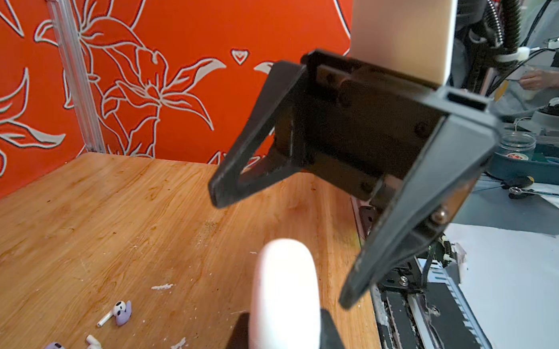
1. Report the depth value at pixel [358, 1]. [m] Tell me briefly.
Somewhere near 0.131 meters.
2. Which of the two, pixel [256, 184] or pixel [312, 166], is further from the camera? Tell me briefly.
Looks like pixel [312, 166].
3. how far between pixel [256, 184] and pixel [546, 265]
[m] Tell me briefly.
Roughly 0.567 meters.
